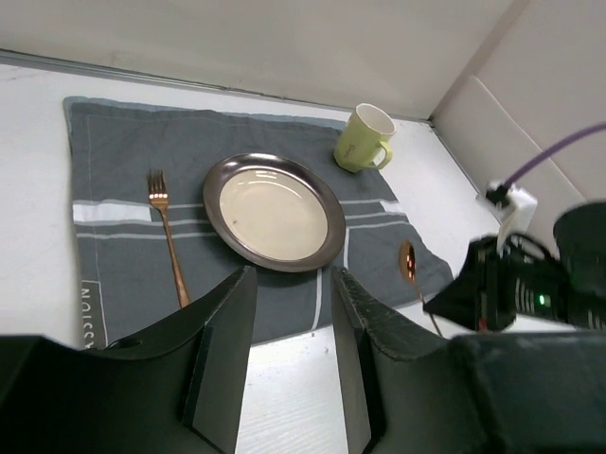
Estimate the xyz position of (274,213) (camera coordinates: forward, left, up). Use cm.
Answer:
(56.4, 4.8, 2.9)

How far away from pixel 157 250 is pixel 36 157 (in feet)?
0.651

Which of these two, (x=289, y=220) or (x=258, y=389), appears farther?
(x=289, y=220)

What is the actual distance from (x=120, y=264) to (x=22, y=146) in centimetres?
21.4

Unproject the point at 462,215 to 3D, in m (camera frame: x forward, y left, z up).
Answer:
(0.797, -0.339, 0.037)

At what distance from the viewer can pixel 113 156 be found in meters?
0.505

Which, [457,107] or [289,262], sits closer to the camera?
[289,262]

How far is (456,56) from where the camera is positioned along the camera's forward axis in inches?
35.28

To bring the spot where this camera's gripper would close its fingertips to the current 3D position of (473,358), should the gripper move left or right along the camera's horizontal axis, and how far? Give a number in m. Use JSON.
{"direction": "right", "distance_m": 0.021}

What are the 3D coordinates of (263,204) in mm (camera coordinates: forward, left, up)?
(566, 64, 42)

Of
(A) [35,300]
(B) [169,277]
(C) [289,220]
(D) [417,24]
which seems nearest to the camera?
(A) [35,300]

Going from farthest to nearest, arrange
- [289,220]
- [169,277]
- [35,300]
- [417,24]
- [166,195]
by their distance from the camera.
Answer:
[417,24]
[289,220]
[166,195]
[169,277]
[35,300]

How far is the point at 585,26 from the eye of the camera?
72.8 centimetres

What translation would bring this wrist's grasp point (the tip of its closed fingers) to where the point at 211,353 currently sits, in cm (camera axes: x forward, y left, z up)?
(-6.8, 1.5, -1.0)

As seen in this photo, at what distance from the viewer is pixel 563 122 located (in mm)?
774

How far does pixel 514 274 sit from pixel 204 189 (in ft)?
1.270

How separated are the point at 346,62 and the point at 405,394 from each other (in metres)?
0.846

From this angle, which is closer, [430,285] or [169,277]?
[169,277]

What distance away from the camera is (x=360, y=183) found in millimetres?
695

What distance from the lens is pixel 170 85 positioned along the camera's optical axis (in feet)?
2.171

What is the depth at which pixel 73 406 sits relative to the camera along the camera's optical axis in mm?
40

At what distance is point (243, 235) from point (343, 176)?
0.839 feet

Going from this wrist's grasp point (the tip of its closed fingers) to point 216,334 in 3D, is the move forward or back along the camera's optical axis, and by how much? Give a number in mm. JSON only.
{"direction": "back", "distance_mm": 65}

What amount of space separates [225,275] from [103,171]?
0.213 m

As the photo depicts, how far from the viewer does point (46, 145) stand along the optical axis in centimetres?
48.2

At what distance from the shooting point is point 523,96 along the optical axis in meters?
0.843

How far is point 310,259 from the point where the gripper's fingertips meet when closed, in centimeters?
37.6
